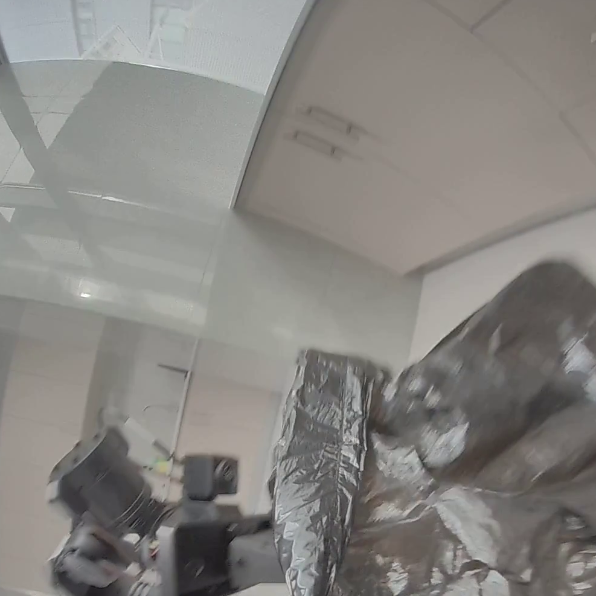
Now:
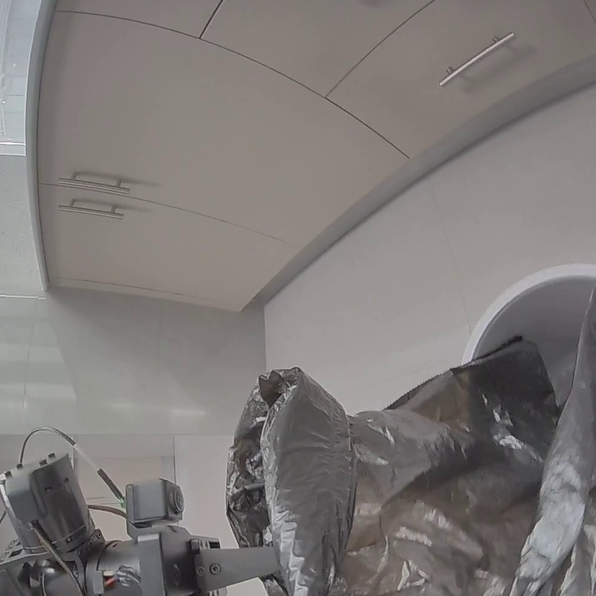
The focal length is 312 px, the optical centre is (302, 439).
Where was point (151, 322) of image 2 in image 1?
[322, 263]
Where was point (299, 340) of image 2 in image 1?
[457, 316]
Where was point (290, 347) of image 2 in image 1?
[445, 320]
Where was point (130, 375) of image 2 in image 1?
[295, 306]
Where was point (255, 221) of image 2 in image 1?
[455, 197]
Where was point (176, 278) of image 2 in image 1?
[358, 227]
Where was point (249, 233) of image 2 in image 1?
[445, 206]
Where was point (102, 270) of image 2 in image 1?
[293, 203]
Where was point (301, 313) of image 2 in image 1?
[464, 291]
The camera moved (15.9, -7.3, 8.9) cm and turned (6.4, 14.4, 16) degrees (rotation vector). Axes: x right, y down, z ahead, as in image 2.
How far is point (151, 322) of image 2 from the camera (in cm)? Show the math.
Same point in image 1: (322, 263)
Lens distortion: too large to triangulate
Depth ≈ 92.3 cm
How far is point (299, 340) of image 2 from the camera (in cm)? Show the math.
Same point in image 1: (457, 316)
Lens distortion: too large to triangulate
Depth ≈ 99.5 cm
